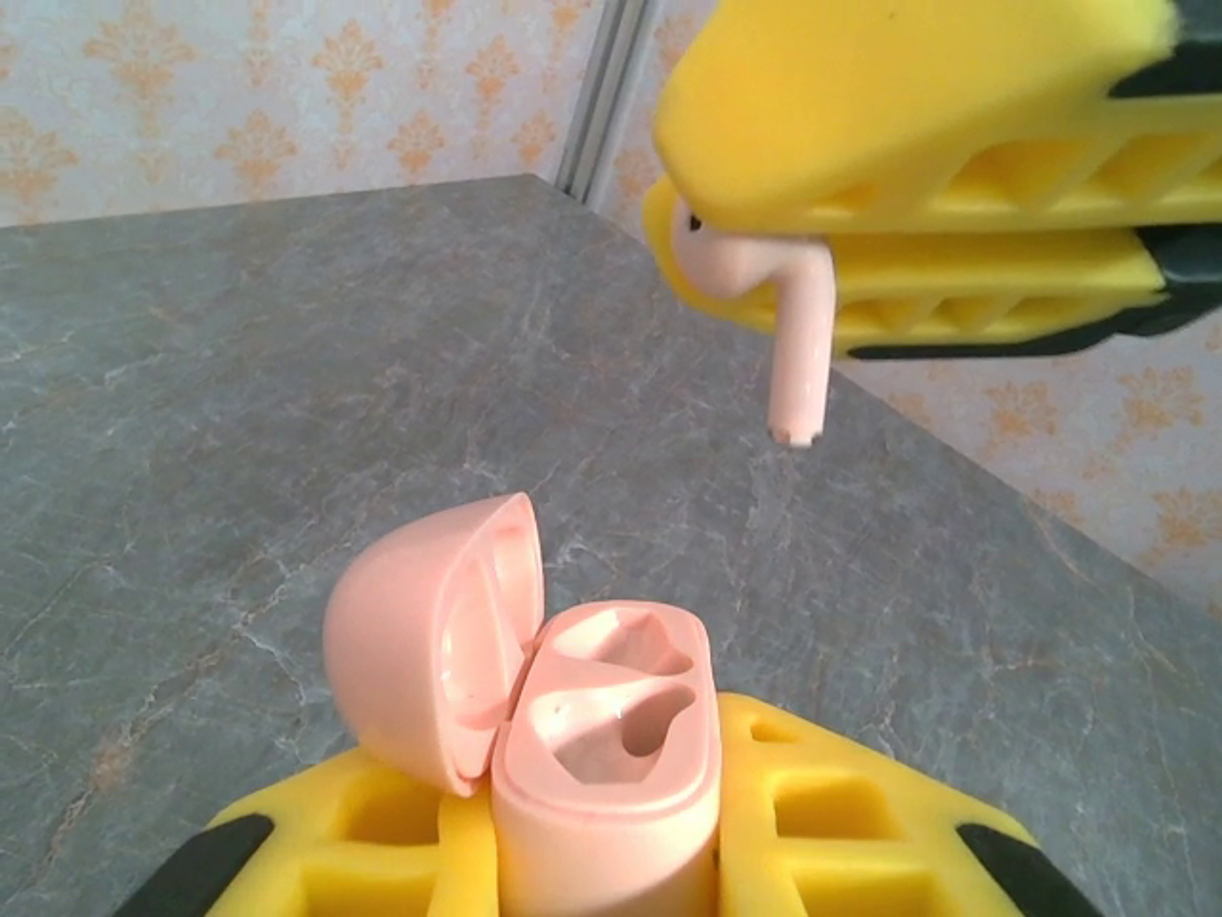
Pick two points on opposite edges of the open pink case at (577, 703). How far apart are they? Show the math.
Actual size ≈ 3.5 cm
Endpoints: (339, 708), (715, 701)
Apparent size = √((715 - 339)² + (708 - 701)²) = 376 px
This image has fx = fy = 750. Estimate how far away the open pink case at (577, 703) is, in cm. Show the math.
Distance from the camera = focal length · actual size / apparent size = 750 · 3.5 / 376 = 7.0 cm
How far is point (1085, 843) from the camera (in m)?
0.34
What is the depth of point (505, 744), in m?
0.07
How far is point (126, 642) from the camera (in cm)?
27.6
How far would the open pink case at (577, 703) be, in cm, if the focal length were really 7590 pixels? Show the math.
Distance from the camera = focal length · actual size / apparent size = 7590 · 3.5 / 376 = 70.7 cm
